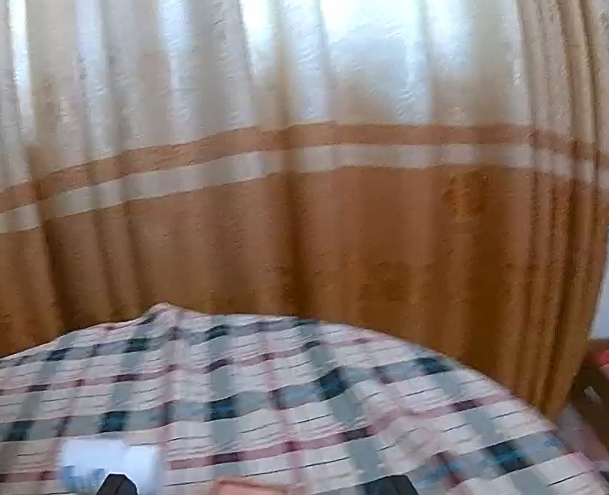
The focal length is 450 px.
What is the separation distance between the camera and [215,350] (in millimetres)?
364

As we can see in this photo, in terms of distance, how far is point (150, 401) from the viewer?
0.993 ft

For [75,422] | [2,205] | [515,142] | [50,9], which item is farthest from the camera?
[515,142]

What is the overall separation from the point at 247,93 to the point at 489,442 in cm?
44.9

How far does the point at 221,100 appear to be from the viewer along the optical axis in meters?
0.526

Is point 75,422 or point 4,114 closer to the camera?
point 75,422

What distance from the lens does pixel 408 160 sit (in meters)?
0.655

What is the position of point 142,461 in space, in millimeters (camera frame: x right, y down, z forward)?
(-84, 108, 202)

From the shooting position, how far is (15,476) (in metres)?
0.219

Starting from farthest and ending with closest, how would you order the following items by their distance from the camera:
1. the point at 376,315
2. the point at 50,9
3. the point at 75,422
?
the point at 376,315
the point at 50,9
the point at 75,422

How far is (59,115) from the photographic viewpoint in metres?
0.522

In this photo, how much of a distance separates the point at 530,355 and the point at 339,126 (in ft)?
1.602

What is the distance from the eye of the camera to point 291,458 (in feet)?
0.786

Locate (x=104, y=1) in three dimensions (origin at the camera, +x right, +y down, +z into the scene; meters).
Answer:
(-0.240, -0.344, 0.488)

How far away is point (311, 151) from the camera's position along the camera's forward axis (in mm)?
585

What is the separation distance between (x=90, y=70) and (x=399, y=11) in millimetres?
436

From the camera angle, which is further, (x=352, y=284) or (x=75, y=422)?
(x=352, y=284)

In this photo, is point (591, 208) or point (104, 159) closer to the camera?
point (104, 159)

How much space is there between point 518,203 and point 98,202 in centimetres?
60.1

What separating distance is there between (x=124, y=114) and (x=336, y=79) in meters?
0.284

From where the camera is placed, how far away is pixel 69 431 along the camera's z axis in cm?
26.8

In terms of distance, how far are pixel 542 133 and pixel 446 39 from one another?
0.203 metres

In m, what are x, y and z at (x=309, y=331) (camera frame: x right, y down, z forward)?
(0.004, 0.072, 0.381)
